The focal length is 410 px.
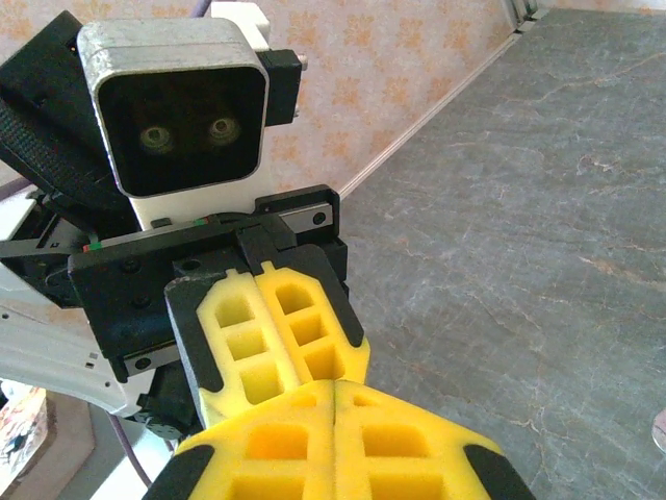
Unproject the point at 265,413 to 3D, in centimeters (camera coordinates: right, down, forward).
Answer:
(-1.3, 3.0, 7.4)

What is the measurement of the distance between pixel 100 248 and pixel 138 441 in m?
0.652

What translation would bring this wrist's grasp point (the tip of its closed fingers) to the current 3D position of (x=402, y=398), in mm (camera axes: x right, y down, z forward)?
(68, 125, 335)

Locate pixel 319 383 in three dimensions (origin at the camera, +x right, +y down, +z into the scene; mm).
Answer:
(-4, 29, 86)

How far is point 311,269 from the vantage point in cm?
13.5

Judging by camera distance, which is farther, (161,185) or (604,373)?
(604,373)

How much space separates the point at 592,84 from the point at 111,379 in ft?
2.183

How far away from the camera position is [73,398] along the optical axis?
73.0 centimetres

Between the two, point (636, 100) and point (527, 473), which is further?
point (636, 100)

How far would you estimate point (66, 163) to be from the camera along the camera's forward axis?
0.189 meters

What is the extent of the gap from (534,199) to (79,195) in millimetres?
447

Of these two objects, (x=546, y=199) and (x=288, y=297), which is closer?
(x=288, y=297)

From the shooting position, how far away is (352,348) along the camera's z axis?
0.120m

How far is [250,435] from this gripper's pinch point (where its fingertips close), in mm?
30

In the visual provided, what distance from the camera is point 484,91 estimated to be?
2.071 feet

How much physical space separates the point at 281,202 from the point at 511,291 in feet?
1.107

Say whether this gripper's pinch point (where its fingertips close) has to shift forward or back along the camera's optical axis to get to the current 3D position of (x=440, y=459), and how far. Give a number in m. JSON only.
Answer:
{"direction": "back", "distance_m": 0.033}

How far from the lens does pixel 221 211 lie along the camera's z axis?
0.511 feet

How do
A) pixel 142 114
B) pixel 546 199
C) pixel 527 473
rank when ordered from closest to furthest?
pixel 142 114 < pixel 527 473 < pixel 546 199

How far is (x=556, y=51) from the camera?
23.04 inches

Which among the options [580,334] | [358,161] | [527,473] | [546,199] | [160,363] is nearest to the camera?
[160,363]

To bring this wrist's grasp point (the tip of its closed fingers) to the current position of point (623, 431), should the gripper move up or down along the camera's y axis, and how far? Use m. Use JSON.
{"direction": "down", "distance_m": 0.106}

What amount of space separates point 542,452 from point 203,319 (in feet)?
1.094

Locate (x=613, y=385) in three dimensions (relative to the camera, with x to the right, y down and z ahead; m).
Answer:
(0.225, 0.113, 0.327)

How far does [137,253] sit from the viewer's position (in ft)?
0.427

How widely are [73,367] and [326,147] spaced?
0.513 m

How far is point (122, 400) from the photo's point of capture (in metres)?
0.433
